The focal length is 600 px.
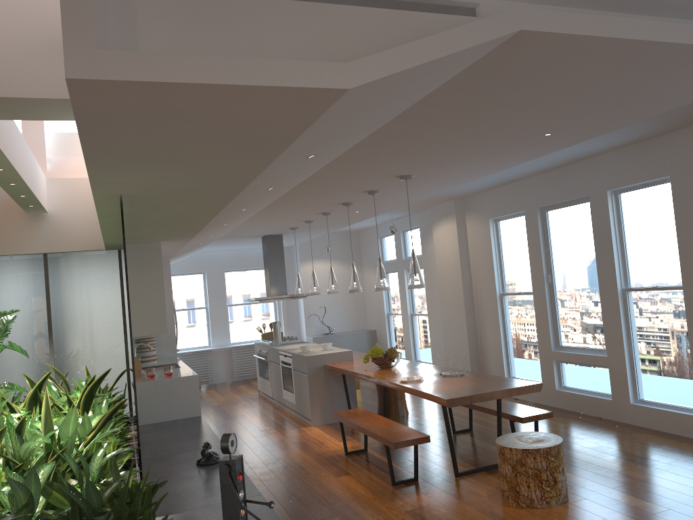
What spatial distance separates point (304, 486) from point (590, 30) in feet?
13.1

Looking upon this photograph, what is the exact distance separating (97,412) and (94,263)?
8.12 feet

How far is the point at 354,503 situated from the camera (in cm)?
446

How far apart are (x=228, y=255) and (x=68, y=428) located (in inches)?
324

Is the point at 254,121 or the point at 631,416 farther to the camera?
the point at 631,416

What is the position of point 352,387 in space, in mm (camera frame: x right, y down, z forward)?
(78, 1554, 7313)

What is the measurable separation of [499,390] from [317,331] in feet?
24.0

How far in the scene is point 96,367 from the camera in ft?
22.0

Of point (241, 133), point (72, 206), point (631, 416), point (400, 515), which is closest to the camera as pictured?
point (241, 133)

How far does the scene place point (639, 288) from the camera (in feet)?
19.1

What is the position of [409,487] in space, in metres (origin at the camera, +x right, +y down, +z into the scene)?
(0.49, 1.78, 4.70)

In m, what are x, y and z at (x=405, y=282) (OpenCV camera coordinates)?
(1.03, 0.38, 10.40)

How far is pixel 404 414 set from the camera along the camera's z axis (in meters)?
7.26

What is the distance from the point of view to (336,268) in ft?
39.3

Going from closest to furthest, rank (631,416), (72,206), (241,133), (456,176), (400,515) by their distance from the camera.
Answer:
(241,133) < (400,515) < (456,176) < (631,416) < (72,206)

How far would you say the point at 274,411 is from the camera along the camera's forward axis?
8.24m

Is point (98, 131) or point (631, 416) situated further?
point (631, 416)

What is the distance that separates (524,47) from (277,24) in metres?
1.06

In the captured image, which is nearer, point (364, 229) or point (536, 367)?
point (536, 367)

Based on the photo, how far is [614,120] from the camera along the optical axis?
3.90 m

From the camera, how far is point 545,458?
4.06 m

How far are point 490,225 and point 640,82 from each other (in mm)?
4869

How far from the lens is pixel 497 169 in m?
5.35
